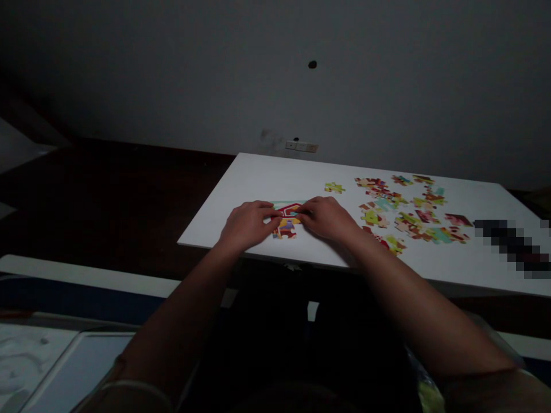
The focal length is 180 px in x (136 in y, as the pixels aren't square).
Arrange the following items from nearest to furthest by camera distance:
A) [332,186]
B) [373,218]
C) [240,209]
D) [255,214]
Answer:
[255,214] → [240,209] → [373,218] → [332,186]

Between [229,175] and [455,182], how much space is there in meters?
0.734

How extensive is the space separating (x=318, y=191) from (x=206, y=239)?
331 millimetres

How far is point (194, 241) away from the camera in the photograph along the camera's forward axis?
1.180 feet

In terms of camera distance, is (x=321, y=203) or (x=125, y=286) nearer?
(x=321, y=203)

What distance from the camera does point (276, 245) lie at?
37.0 cm

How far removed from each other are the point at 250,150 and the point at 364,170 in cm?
109.2

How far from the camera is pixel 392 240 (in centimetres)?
39.8

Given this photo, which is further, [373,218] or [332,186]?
[332,186]

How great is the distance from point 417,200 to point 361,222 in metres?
0.219

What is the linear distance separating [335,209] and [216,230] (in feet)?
0.826

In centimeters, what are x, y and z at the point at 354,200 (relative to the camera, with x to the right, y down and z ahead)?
(21.4, -2.3, 48.5)

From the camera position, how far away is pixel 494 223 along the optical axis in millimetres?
441

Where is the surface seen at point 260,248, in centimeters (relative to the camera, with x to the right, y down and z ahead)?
(-3.1, 11.2, 36.5)

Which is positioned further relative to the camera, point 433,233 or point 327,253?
point 433,233

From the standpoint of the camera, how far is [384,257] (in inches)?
11.14

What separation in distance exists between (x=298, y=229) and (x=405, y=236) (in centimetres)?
24.6

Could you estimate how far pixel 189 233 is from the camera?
377mm

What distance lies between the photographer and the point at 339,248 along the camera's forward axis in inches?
13.75

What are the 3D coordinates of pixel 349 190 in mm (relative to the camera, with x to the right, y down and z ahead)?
(211, -60, 512)

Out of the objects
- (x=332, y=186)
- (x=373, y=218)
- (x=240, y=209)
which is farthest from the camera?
(x=332, y=186)

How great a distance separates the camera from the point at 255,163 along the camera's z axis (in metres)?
0.585

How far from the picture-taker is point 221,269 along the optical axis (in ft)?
0.969
